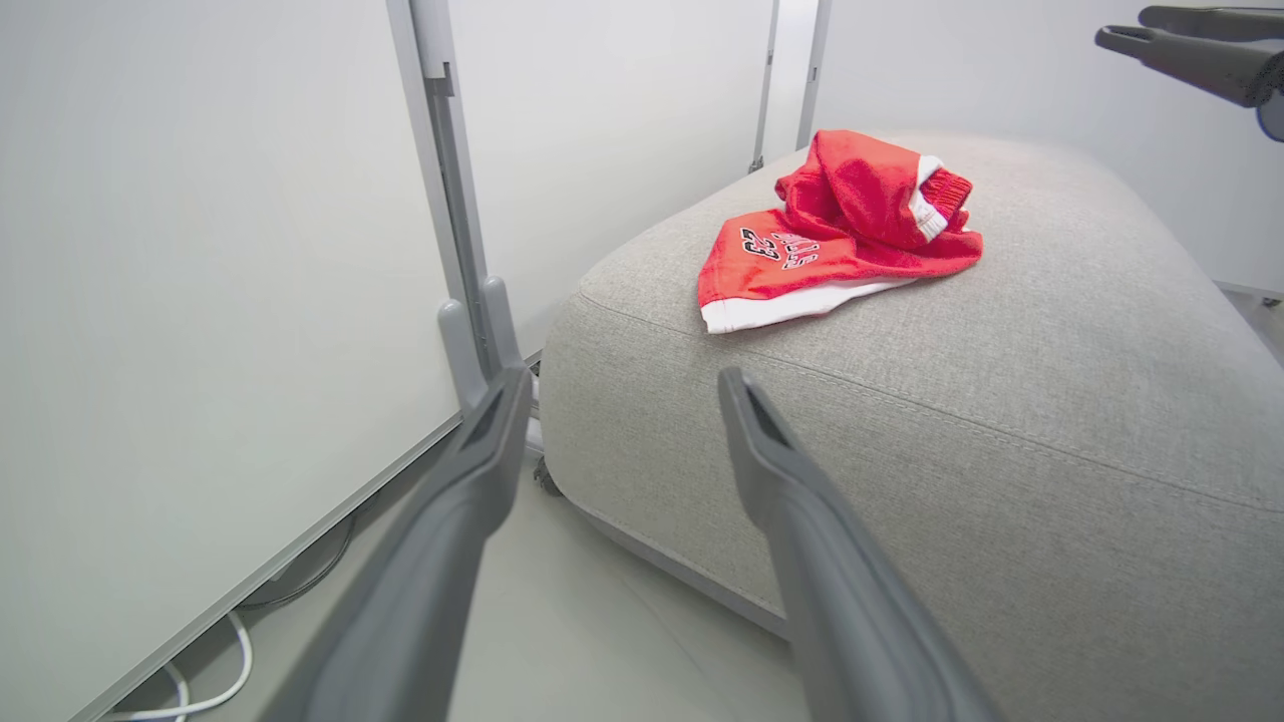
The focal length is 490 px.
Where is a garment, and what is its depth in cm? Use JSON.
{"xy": [867, 232], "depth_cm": 37.2}
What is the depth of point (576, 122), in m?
0.727
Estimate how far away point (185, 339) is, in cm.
37.9
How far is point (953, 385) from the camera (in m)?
0.288
